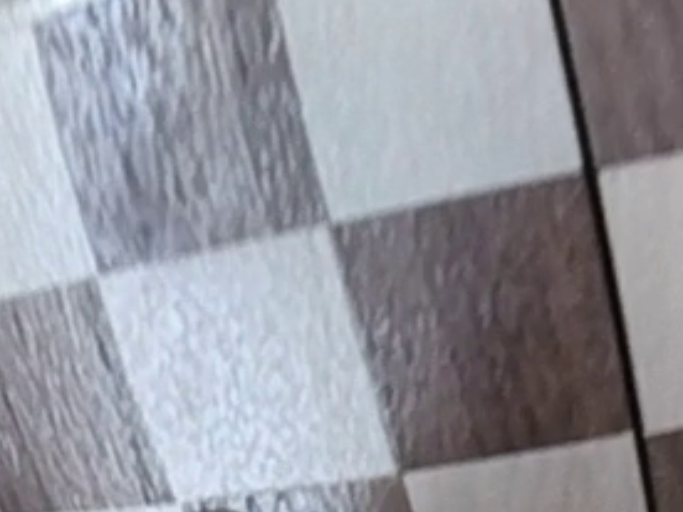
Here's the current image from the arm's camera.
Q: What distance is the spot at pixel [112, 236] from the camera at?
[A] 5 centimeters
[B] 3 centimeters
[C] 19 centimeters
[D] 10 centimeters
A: D
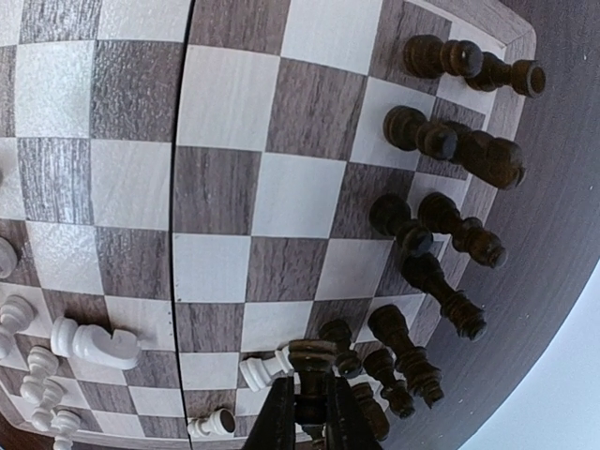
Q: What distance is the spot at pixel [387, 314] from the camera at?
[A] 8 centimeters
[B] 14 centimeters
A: B
